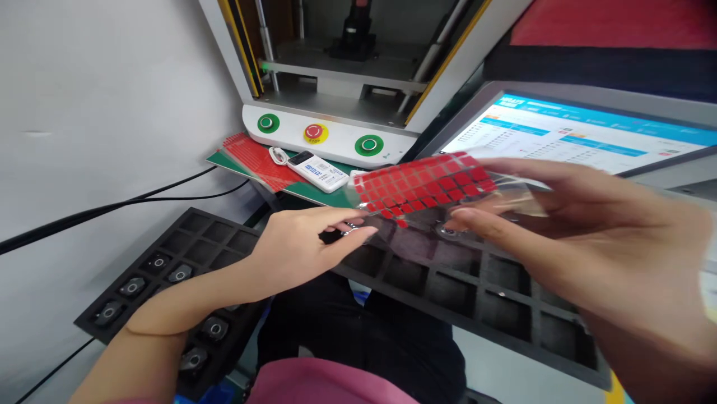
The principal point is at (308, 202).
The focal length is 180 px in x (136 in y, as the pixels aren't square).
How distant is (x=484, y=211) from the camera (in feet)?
0.368

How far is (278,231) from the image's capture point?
0.141 meters

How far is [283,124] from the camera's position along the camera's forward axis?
0.421 meters

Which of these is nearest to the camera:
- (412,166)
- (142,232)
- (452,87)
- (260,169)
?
(412,166)

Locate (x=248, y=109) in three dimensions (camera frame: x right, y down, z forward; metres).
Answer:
(-0.145, -0.298, 0.433)

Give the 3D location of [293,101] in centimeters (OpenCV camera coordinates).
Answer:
(-3.6, -31.1, 41.8)

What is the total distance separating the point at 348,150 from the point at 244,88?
0.951ft

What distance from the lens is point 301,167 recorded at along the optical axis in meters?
0.398

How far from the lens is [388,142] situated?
372 millimetres

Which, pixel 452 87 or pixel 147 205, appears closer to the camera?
pixel 452 87

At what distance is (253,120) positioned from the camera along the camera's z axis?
0.436 metres

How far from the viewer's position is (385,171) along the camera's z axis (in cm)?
15.0

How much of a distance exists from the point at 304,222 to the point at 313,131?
33.8 centimetres

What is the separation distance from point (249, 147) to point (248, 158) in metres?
0.047

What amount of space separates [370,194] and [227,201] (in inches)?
26.68

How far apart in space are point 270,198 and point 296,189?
390mm

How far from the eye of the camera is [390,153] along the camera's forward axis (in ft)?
1.240

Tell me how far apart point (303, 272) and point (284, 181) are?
31.7 cm

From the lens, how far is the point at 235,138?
19.52 inches

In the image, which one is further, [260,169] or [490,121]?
[260,169]

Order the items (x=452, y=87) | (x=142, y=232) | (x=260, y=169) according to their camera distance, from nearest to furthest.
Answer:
(x=452, y=87) → (x=260, y=169) → (x=142, y=232)

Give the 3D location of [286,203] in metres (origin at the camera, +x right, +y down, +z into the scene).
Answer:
(-0.098, 0.007, 0.798)

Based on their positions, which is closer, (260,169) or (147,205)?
(260,169)
